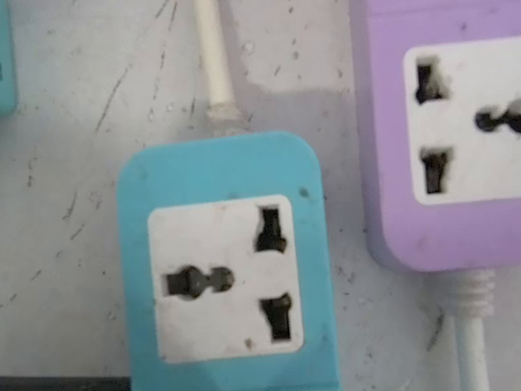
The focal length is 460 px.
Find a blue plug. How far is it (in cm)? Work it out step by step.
Pixel: (226, 270)
Endpoints: (125, 293), (331, 275)
Apparent size = sqrt((331 - 125)^2 + (293 - 275)^2) = 207 px
Physical size ≈ 4.8 cm
Distance = focal length * physical size / apparent size = 460 * 4.8 / 207 = 10.7 cm
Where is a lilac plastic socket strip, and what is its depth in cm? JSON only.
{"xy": [505, 1], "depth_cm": 10.3}
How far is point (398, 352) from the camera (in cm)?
13.3
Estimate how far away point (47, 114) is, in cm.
14.2
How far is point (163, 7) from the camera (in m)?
0.14
